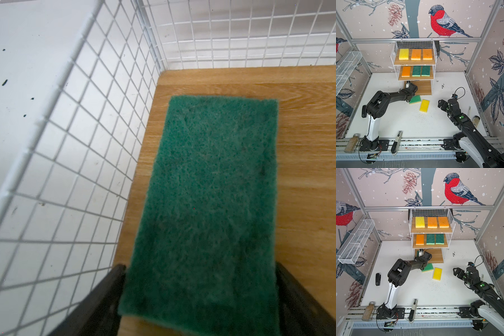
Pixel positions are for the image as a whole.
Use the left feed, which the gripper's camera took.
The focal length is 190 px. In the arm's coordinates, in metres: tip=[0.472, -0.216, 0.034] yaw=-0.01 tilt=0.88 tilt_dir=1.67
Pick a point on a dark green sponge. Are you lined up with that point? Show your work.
Dark green sponge: pixel (213, 188)
Going straight down, the gripper lands at: (194, 273)
Gap right in the picture: about 0.012 m
Gap up in the picture: about 0.038 m
Picture right, in the arm's axes = (cos(yaw), sin(yaw)) = (cos(-0.01), sin(-0.01)) = (1.000, -0.010)
Picture up, in the arm's axes = (-sin(yaw), cos(yaw)) = (0.010, 1.000)
Move = gap right * picture right + gap up * picture up = 0.012 * (1.000, -0.010) + 0.038 * (0.010, 1.000) = (0.012, 0.038) m
Goal = tip + move = (0.472, -0.216) + (0.012, 0.038) = (0.484, -0.178) m
Length of the move = sqrt(0.012^2 + 0.038^2) = 0.040 m
Lined up (within 0.02 m)? 0.040 >= 0.02, so no
